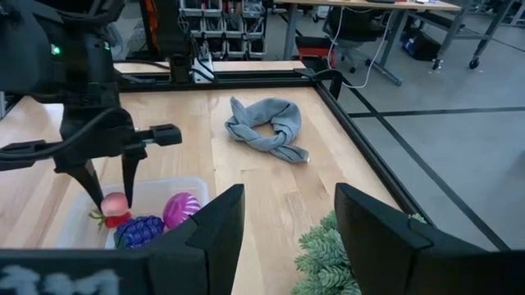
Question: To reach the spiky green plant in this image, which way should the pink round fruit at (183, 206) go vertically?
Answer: down

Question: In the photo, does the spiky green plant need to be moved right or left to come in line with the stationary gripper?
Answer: left

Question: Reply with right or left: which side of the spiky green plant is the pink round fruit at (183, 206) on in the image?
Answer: left

